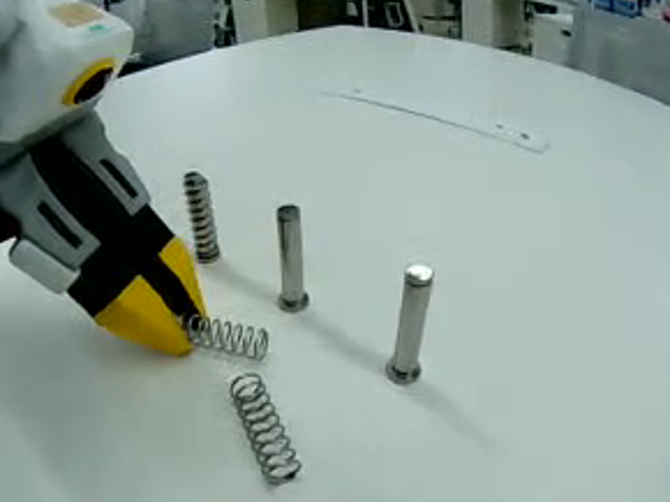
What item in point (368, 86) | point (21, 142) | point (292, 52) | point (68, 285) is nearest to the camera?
point (21, 142)

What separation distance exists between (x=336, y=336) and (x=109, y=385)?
4.77 inches

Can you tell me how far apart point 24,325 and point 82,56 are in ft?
0.607

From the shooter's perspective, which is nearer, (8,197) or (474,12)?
(8,197)

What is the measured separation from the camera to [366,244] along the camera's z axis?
13.03 inches

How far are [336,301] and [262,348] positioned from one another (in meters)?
0.057

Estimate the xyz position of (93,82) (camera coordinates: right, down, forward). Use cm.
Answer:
(-9.7, -7.5, 18.0)

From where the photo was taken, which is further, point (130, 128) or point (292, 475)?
point (130, 128)

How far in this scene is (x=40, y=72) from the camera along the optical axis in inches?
5.92

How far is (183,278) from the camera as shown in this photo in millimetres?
244

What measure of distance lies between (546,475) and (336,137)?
392 mm

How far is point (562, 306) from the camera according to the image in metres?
0.282

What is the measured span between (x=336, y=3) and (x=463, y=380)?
4.389 m

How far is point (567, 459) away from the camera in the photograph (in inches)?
7.57

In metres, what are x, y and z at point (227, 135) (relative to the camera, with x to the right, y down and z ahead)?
(-0.112, -0.128, 0.515)

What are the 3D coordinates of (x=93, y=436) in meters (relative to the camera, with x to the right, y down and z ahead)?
(-0.110, 0.085, 0.193)

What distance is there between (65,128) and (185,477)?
0.587 feet

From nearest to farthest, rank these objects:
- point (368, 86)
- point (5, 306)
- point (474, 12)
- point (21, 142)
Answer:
point (21, 142), point (5, 306), point (368, 86), point (474, 12)

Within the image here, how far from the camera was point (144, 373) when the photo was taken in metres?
0.228

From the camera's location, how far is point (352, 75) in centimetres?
74.3

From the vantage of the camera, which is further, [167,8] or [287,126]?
[167,8]

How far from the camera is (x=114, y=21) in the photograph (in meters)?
0.180

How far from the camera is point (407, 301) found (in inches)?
8.17
